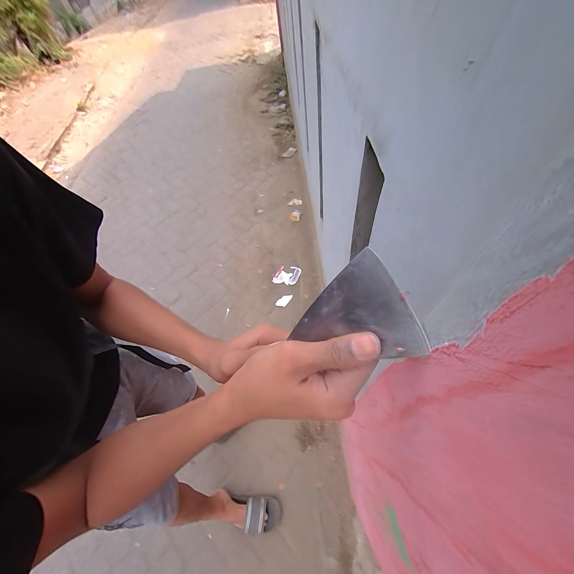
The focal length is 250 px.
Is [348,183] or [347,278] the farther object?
[348,183]

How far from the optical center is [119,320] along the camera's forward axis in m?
0.34

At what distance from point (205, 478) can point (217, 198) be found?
2080mm

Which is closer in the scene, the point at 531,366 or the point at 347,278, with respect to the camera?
the point at 531,366

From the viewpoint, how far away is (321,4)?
0.51m

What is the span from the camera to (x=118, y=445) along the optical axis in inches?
10.36

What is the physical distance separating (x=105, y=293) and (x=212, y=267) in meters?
1.52

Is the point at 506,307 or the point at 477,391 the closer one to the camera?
the point at 506,307

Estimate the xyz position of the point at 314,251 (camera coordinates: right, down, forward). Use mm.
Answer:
(191, -254, 1763)

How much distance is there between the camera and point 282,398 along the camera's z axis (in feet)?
0.58

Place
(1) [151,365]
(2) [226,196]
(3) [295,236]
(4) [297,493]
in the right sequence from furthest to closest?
(2) [226,196]
(3) [295,236]
(4) [297,493]
(1) [151,365]

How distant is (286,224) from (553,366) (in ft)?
6.61

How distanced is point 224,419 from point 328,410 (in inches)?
3.50

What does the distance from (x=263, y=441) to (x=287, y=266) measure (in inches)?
41.32

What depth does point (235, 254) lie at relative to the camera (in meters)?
1.91

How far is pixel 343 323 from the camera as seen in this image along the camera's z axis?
18.3cm

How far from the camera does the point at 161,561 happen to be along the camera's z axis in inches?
38.14

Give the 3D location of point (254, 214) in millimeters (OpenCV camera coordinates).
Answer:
(-277, -627, 2154)

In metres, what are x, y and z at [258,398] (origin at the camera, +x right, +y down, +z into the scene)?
(-0.022, 0.083, 0.187)

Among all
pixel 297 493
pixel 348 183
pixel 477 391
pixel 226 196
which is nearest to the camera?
pixel 477 391

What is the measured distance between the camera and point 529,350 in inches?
2.99

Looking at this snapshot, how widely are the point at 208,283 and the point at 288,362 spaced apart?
1.68 metres

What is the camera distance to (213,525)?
1071 millimetres
